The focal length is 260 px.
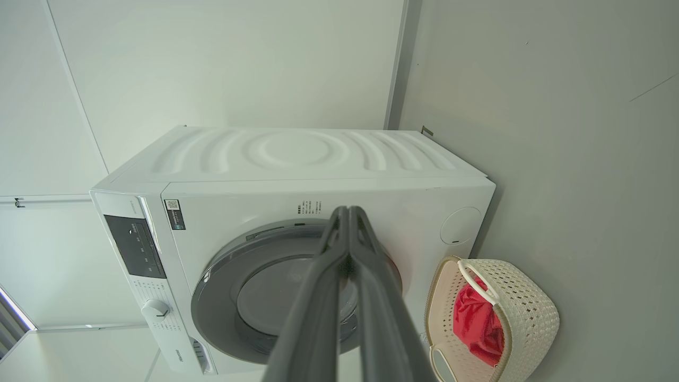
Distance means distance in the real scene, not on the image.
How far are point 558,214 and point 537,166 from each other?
3.23 inches

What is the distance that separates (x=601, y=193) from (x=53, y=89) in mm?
1365

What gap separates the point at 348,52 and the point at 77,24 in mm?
850

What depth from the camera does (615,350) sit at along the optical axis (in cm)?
30.0

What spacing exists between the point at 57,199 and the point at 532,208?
146.6 centimetres

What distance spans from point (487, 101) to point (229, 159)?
1.805 ft

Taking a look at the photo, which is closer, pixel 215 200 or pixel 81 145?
pixel 215 200

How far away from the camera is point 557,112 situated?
1.258 feet

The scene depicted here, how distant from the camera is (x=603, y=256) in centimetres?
32.0

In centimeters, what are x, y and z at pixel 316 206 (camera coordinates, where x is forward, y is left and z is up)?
(44.5, 3.1, -2.9)

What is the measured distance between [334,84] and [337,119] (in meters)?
0.132

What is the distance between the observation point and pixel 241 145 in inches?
25.02

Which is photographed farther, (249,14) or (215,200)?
(249,14)

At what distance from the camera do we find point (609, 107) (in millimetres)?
313

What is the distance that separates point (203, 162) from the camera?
0.535 meters

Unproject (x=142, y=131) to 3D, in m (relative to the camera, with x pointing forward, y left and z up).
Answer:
(0.928, 0.691, 0.208)

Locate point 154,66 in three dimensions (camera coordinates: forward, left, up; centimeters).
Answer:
(84.3, 59.3, 40.5)

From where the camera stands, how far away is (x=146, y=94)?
0.874 metres

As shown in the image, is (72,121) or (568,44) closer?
(568,44)

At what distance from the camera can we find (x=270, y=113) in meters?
1.009

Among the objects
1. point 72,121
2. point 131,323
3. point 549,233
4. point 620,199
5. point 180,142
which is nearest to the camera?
point 620,199

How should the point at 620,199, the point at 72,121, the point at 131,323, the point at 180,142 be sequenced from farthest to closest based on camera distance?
the point at 131,323 → the point at 72,121 → the point at 180,142 → the point at 620,199

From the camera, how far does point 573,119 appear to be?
14.13 inches
